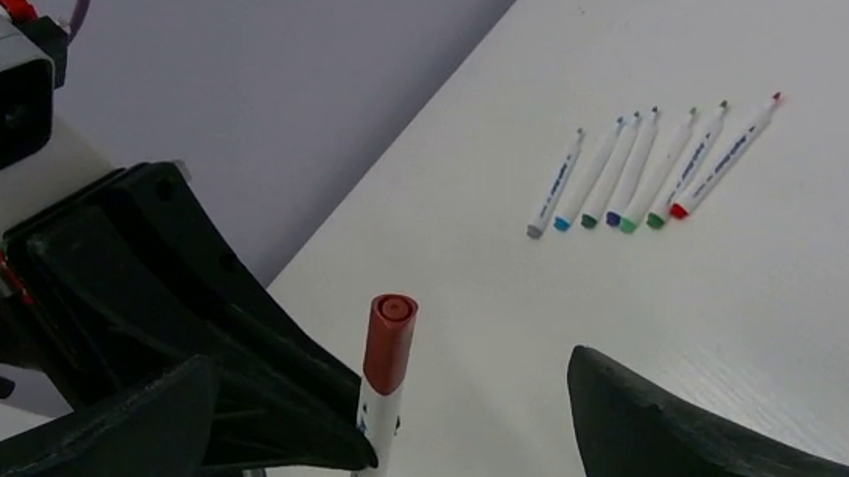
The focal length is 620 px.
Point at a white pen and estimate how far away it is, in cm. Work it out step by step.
Location: (687, 201)
Edges: (674, 216), (777, 105)
Apparent size = √((777 − 674)² + (216 − 105)²) = 151 px
Actual size ≈ 10.6 cm
Distance from the camera = focal length × actual size / apparent size = 620 × 10.6 / 151 = 43.5 cm
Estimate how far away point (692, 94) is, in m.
0.488
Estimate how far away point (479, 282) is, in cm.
54.5
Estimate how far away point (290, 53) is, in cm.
71.1
